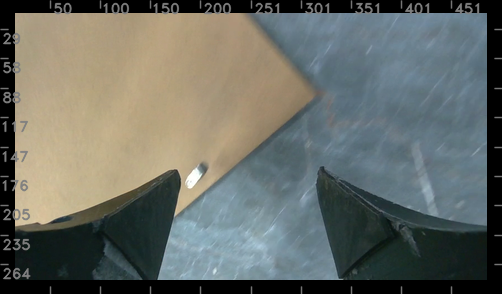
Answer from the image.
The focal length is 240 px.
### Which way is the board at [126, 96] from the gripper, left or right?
Left.

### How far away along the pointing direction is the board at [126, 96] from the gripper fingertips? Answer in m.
0.068 m.

